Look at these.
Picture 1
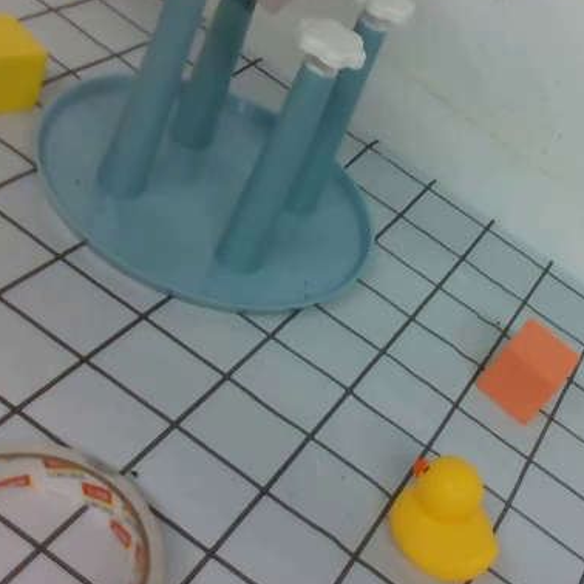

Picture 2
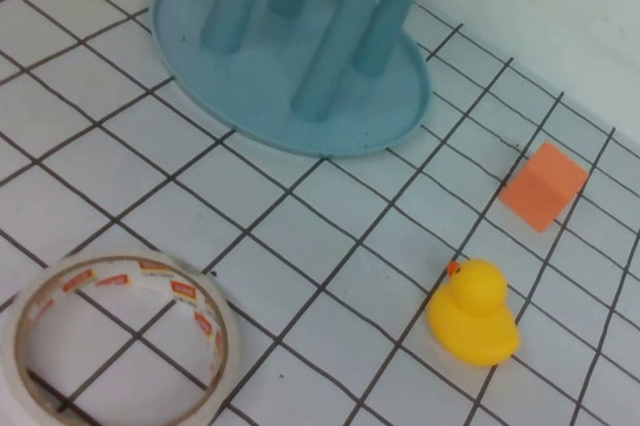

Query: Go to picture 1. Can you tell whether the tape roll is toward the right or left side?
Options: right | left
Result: left
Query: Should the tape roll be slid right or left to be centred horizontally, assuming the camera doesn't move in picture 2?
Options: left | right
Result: right
